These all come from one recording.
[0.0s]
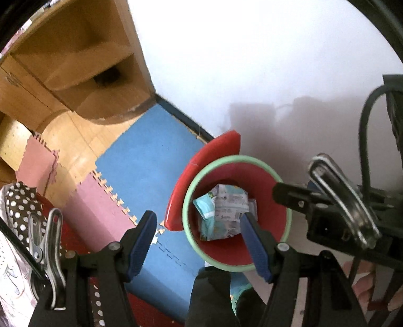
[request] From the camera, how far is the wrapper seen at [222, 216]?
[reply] 42.7 centimetres.
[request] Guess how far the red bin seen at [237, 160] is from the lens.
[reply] 33.9 centimetres.
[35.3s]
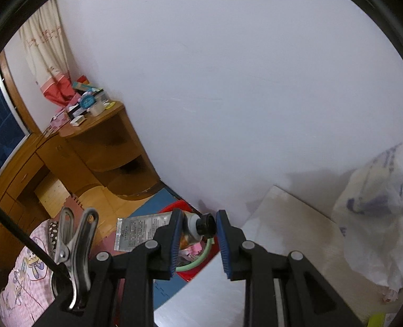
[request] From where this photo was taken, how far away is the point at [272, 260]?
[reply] 6.6 centimetres.
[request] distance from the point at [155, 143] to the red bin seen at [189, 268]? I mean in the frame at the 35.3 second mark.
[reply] 56.4 centimetres.
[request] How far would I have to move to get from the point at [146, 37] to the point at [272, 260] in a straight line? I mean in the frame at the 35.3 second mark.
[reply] 47.0 centimetres.
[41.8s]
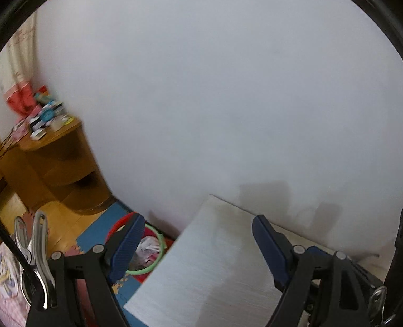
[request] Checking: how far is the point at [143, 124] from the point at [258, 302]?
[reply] 56.2 centimetres.
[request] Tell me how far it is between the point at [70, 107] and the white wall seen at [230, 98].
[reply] 95.8 centimetres.
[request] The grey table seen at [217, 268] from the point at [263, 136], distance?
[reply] 30.6 centimetres.
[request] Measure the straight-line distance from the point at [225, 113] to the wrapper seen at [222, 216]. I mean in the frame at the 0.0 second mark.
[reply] 32.4 centimetres.
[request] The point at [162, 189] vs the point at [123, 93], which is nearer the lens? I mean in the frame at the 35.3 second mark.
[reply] The point at [123, 93].
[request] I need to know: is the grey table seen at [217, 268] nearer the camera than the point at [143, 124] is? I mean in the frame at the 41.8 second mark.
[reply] Yes.
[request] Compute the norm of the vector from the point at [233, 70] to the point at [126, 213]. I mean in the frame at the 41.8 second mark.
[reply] 124.8 centimetres.
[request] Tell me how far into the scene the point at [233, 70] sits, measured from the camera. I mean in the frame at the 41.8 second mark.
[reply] 24.7 centimetres.
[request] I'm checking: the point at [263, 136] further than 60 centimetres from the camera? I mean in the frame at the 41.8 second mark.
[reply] No.
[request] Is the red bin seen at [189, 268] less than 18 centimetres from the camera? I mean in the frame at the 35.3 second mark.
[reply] No.
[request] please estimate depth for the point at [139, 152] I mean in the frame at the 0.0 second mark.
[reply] 80.5 centimetres.
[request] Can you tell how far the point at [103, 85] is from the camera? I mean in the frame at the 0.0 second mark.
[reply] 78.1 centimetres.
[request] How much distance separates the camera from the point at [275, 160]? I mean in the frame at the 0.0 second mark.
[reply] 50.6 centimetres.
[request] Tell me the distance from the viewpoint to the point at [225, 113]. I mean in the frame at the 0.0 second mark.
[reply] 51.1 centimetres.
